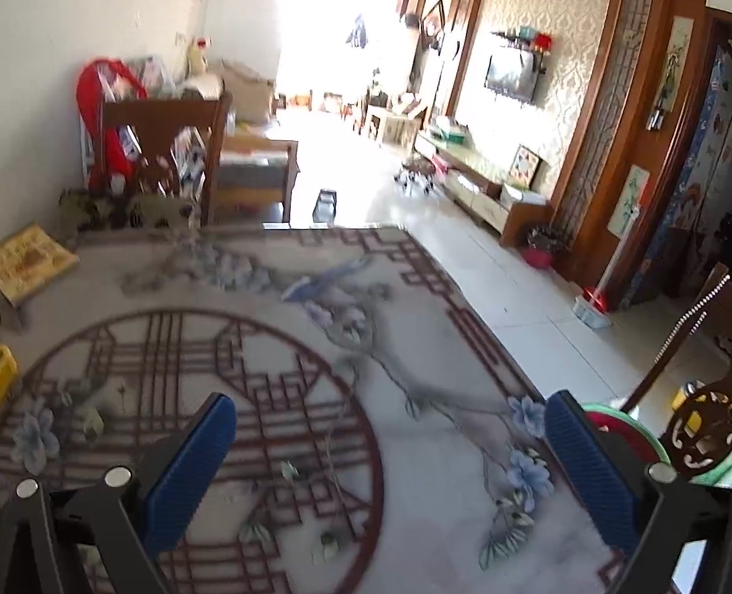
- distance from the surface at (348,554) to the grey floral-patterned tablecloth seen at (270,393) (feet): 0.6
- the grey floral-patterned tablecloth seen at (270,393) depth from viewpoint (feet): 1.3
- the surface at (493,129) depth estimate (feet): 10.6
- the surface at (700,440) depth (feet): 1.6
- the surface at (348,554) range from camera (feet): 0.9
- front-most of the surface at (389,68), the surface at (503,104): surface at (503,104)
